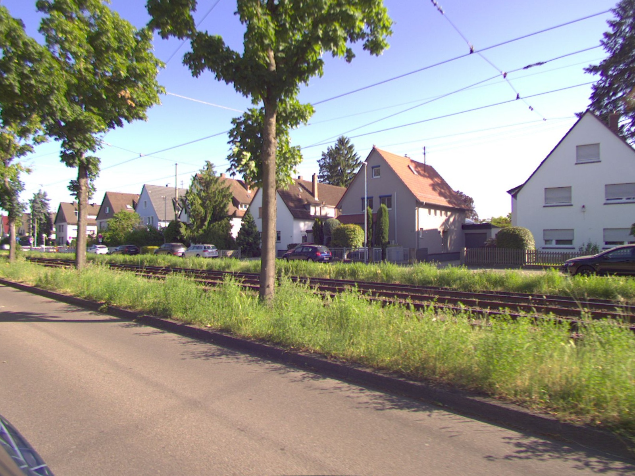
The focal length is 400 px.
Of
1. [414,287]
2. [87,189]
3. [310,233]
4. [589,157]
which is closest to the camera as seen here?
[414,287]

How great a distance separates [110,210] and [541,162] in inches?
2824

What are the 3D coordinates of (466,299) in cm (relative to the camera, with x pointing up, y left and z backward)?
(-172, -428, -1134)

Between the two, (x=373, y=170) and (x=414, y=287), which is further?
(x=373, y=170)

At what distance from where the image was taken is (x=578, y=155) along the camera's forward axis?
25.8 m

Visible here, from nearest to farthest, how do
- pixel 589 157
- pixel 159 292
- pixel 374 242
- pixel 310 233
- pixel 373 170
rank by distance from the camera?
pixel 159 292 < pixel 589 157 < pixel 374 242 < pixel 373 170 < pixel 310 233

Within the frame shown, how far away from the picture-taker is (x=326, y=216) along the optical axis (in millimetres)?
47136

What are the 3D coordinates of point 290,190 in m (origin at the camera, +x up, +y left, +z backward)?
(5.47, 3.10, -46.61)

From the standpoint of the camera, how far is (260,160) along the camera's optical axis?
7603 millimetres

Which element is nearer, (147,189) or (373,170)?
(373,170)

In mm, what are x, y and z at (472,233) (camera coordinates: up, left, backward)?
(424, -15491, -39430)

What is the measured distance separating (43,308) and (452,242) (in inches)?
1362

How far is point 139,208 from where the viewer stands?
221 feet

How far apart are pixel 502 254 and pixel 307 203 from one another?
89.2 ft

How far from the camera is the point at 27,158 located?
22966mm

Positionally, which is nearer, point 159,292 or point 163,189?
point 159,292

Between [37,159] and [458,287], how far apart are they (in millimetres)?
19338

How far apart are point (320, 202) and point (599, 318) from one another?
41662 mm

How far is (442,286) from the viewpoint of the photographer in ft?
43.7

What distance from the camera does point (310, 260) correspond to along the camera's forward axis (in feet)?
89.2

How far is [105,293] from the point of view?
30.6 ft

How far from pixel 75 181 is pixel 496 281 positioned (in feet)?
48.5

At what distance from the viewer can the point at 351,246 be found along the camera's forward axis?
30436 millimetres
